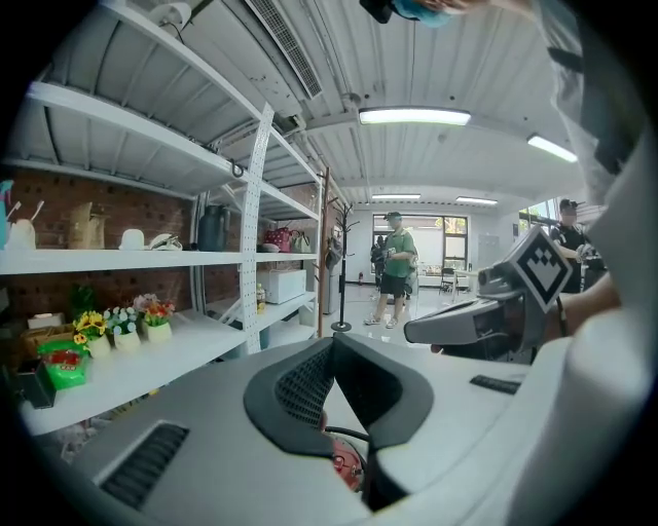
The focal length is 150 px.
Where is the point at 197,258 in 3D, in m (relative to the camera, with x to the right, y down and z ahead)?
(-0.510, -0.019, 0.489)

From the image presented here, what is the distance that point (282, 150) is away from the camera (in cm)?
102.9

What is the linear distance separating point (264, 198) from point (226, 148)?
1.847ft

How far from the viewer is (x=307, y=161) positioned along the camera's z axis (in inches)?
83.36

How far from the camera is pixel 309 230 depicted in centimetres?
261.7

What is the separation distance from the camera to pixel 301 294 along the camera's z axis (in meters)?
1.517

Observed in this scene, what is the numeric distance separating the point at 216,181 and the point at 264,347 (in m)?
1.290

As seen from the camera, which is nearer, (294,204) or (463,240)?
(294,204)

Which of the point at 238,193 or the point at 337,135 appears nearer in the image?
the point at 238,193

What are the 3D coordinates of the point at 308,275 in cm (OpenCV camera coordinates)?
(-37.1, 21.4, 260.6)

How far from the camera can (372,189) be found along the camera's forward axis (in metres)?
3.960

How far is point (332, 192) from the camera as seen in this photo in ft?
11.268

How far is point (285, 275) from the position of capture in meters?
1.238

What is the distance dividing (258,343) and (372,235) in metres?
4.822

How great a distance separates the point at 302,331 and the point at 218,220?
141.1 centimetres

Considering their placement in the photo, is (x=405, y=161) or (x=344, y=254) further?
(x=405, y=161)

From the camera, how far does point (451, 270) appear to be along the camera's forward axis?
3.475 meters
